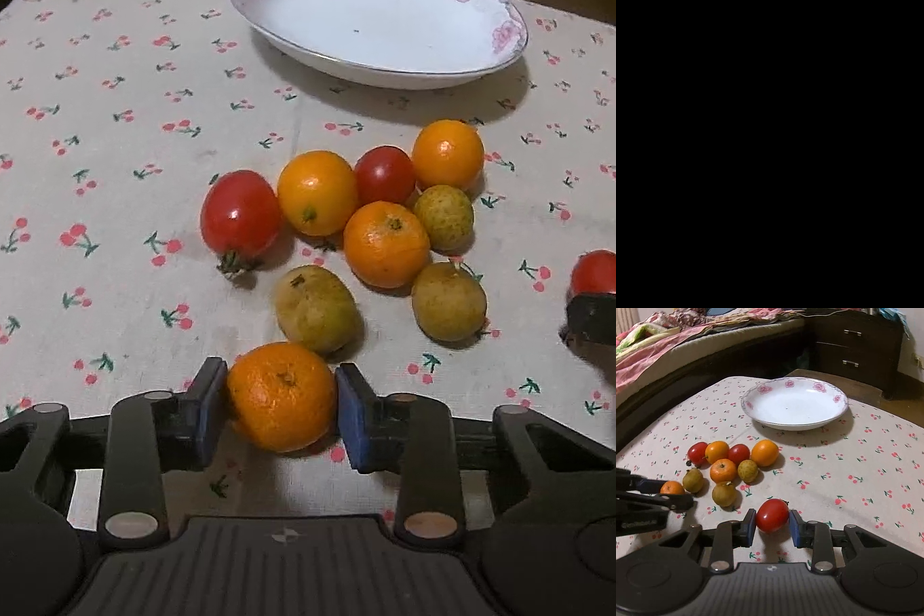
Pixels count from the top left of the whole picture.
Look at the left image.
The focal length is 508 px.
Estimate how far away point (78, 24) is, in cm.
30.3
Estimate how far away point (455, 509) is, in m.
0.063
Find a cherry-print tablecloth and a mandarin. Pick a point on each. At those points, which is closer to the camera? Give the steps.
Cherry-print tablecloth: at (16, 181), depth ~ 21.6 cm
Mandarin: at (283, 396), depth ~ 13.6 cm
Comparison: 13.6 < 21.6
Closer to the camera: mandarin
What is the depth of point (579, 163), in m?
0.248
